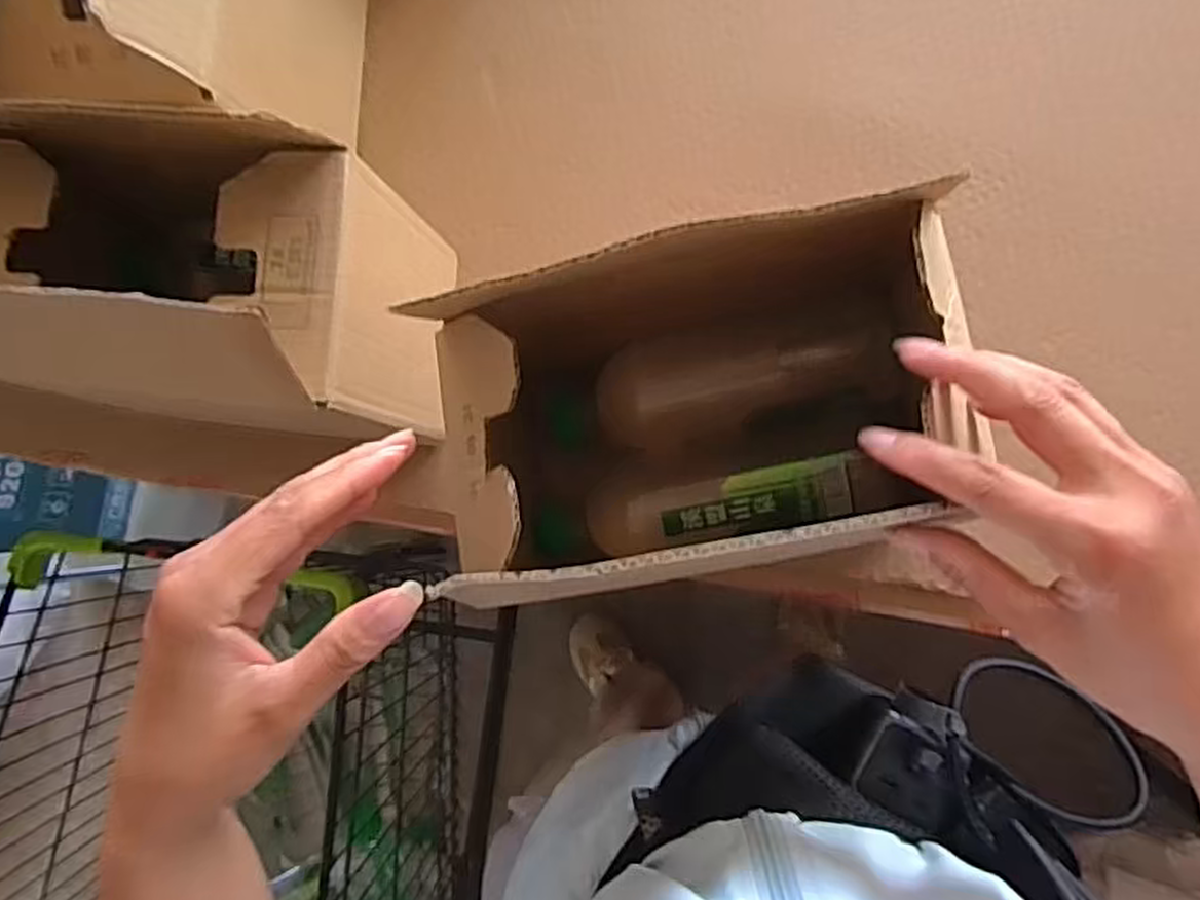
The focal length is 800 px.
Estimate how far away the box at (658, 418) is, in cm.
38.1
